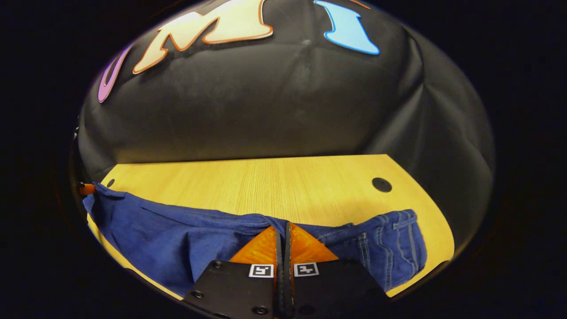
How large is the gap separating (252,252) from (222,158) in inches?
12.08

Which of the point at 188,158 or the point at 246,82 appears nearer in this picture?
the point at 246,82

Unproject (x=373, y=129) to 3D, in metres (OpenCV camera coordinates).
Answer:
(0.289, -0.122, 0.379)

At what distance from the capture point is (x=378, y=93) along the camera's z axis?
11.79 inches

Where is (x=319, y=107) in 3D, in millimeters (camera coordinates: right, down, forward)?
(84, -149, 304)

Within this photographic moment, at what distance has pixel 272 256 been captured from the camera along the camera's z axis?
0.082 meters

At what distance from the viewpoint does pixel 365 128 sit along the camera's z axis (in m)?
0.367

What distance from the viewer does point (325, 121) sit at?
0.331 metres

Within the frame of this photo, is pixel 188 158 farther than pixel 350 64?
Yes

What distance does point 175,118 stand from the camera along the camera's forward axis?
245 millimetres

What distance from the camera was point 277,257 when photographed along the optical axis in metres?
0.081

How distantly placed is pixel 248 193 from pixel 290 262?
19.9 cm

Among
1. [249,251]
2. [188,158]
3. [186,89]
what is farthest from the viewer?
[188,158]

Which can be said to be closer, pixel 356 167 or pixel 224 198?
pixel 224 198

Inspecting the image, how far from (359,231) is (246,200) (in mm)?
194

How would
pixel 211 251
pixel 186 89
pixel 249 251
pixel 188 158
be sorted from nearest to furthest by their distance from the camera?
pixel 249 251, pixel 211 251, pixel 186 89, pixel 188 158

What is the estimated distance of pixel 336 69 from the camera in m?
0.247

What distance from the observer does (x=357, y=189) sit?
268 millimetres

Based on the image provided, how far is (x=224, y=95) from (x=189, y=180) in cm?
22.9

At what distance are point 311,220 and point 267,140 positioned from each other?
0.743 feet

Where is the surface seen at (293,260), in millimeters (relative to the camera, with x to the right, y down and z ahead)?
(7, 78, 77)

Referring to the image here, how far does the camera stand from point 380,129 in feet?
1.271

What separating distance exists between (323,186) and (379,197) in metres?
0.129
